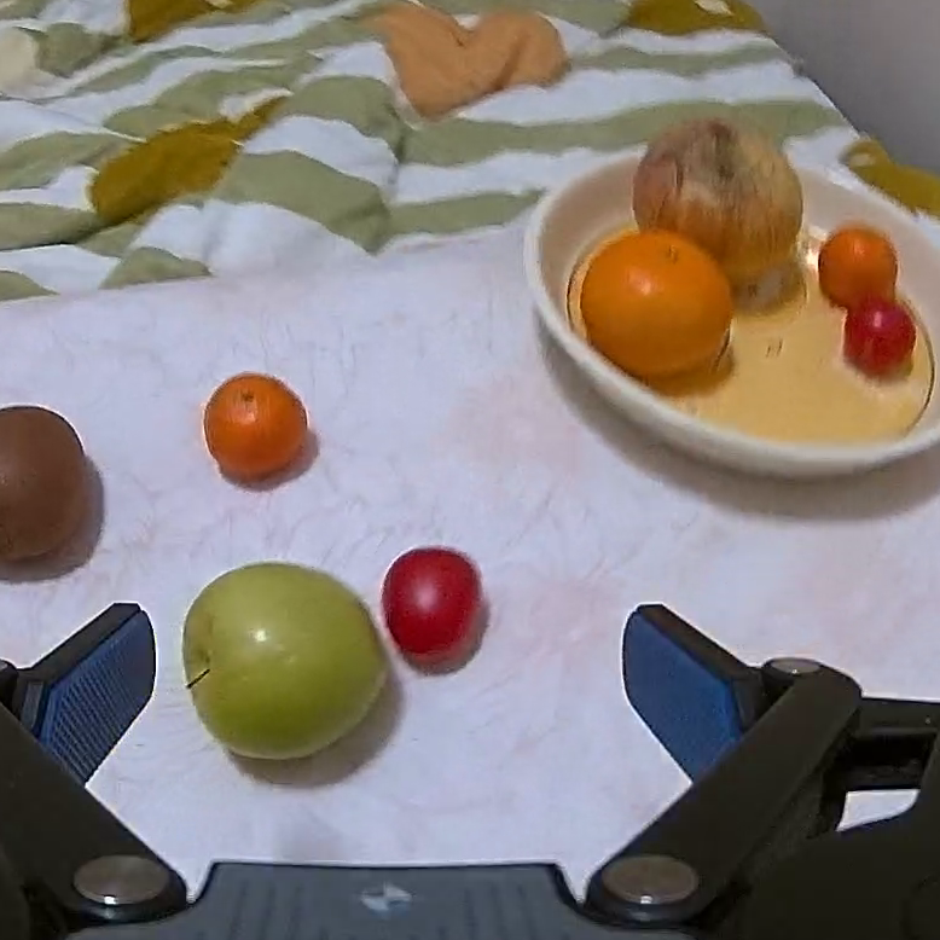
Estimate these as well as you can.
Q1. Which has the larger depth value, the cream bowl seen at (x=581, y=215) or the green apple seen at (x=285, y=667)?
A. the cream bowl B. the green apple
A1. A.

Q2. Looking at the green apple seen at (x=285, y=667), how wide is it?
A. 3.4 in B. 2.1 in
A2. B.

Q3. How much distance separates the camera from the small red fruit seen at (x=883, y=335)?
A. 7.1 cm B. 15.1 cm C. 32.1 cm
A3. C.

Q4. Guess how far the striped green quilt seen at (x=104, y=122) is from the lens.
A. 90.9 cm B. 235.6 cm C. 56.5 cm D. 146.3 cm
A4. A.

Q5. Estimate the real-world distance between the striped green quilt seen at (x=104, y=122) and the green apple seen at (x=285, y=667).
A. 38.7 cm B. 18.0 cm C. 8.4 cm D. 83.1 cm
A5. D.

